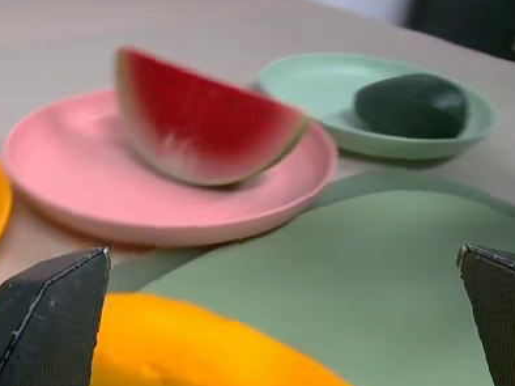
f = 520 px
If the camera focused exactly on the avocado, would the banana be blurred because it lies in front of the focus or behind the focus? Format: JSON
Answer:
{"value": "in front of the focus"}
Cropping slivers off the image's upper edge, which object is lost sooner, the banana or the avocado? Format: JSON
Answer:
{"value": "the avocado"}
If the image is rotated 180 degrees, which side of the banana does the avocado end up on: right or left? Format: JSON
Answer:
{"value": "left"}
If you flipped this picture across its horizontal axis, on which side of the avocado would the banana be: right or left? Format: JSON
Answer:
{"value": "left"}
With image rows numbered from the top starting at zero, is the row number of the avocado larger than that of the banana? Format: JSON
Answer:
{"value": "no"}
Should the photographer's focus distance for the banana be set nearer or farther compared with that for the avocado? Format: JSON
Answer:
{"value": "nearer"}
